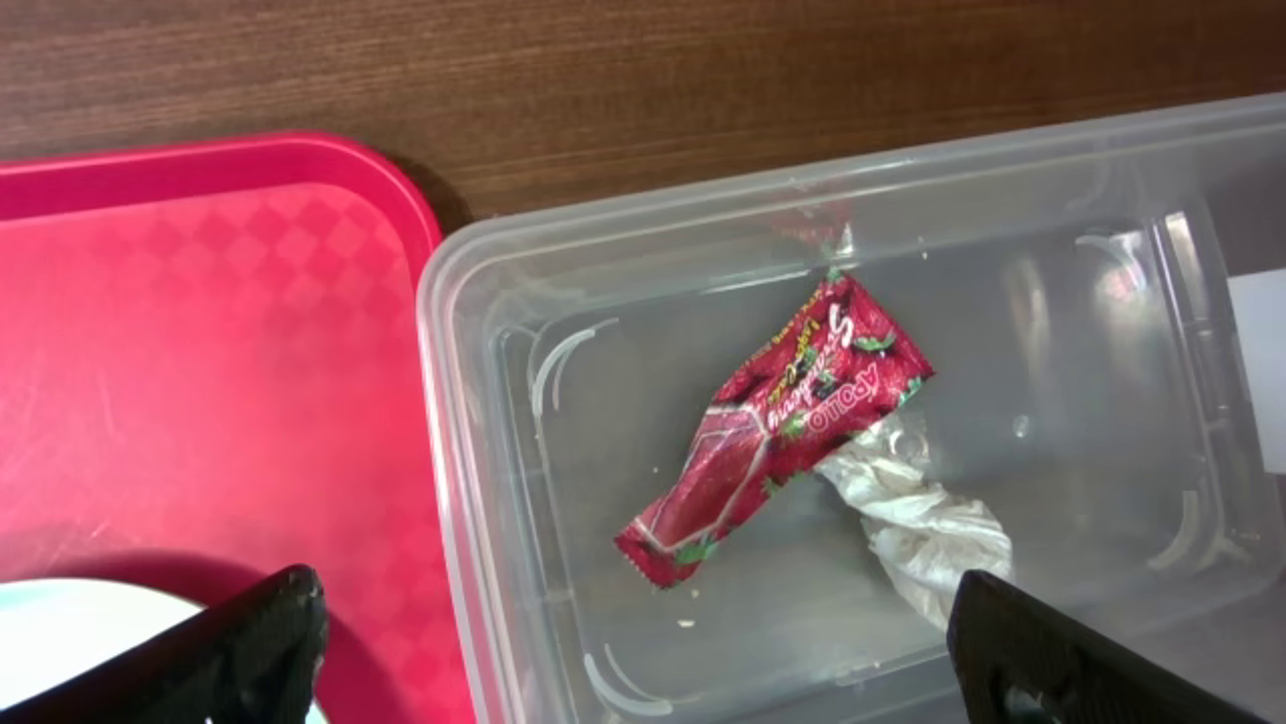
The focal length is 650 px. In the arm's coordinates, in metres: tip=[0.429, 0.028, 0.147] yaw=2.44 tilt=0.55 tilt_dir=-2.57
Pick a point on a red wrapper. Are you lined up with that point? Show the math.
Red wrapper: pixel (774, 433)
Spot straight below the gripper: (566, 488)
Gap right in the image ≈ 0.075 m
Gap up in the image ≈ 0.021 m
Image right, in the arm's axes = (cos(yaw), sin(yaw)) = (cos(2.44), sin(2.44)) = (-0.764, 0.645)
Image up, in the arm's axes = (-sin(yaw), cos(yaw)) = (-0.645, -0.764)
Move = gap right * image right + gap up * image up = 0.075 * (-0.764, 0.645) + 0.021 * (-0.645, -0.764) = (-0.071, 0.032) m
Target = tip + move = (0.429, 0.028) + (-0.071, 0.032) = (0.358, 0.060) m
Length of the move = sqrt((-0.071)^2 + 0.032^2) = 0.078 m
Lined up (within 0.02 m)? 0.078 >= 0.02, so no
